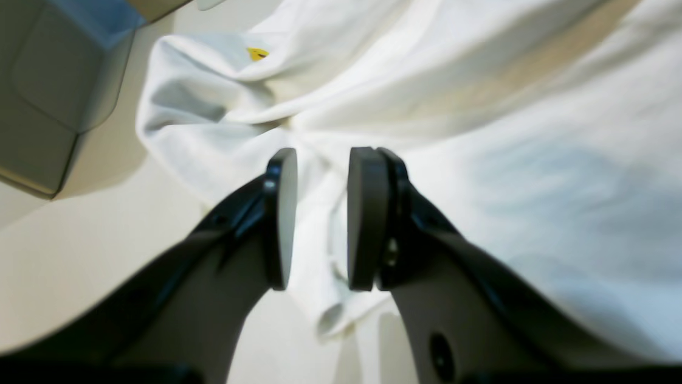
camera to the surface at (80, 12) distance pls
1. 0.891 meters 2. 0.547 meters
2.
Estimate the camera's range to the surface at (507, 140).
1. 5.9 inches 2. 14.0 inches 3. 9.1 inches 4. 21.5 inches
3.
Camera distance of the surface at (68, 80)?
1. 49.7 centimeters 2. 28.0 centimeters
1.
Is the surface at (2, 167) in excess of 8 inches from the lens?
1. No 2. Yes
2.
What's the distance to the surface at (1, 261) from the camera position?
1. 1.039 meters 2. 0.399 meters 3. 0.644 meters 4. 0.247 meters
2.
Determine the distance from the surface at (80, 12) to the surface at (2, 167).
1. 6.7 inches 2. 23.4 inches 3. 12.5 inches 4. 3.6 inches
3.
